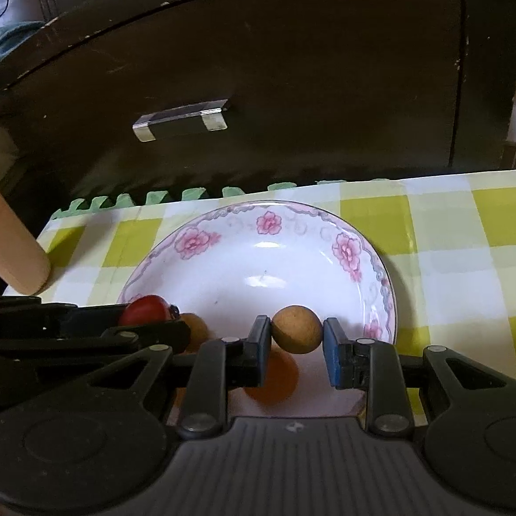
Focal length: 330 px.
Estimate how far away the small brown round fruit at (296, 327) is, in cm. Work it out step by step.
Actual span ~ 2.1 cm
Edge pixels: (296, 305), (296, 353)
Span in the image = 353 - 305 = 48 px
Distance = focal length * actual span / span in the image = 330 * 2.1 / 48 = 14.4 cm
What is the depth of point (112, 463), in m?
0.040
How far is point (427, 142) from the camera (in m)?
0.247
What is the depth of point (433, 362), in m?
0.082
